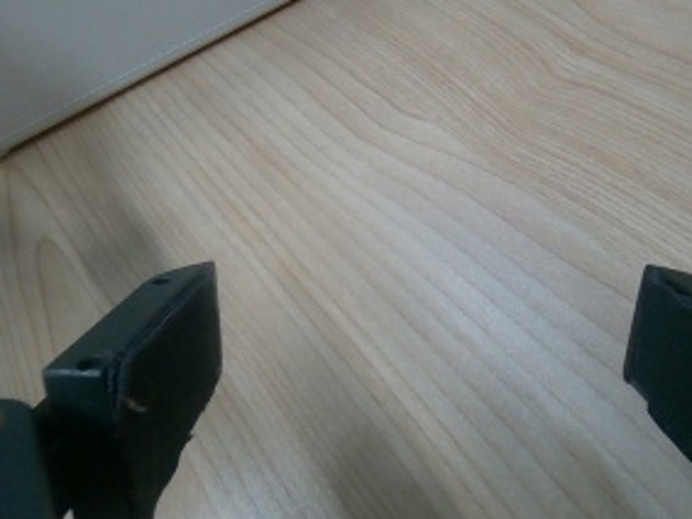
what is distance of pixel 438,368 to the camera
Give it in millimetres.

133

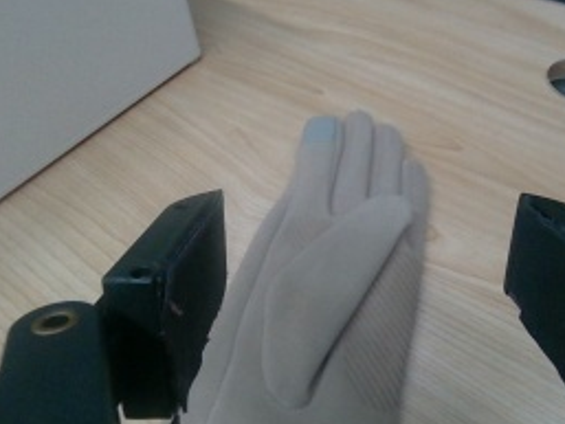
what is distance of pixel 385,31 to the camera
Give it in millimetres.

354

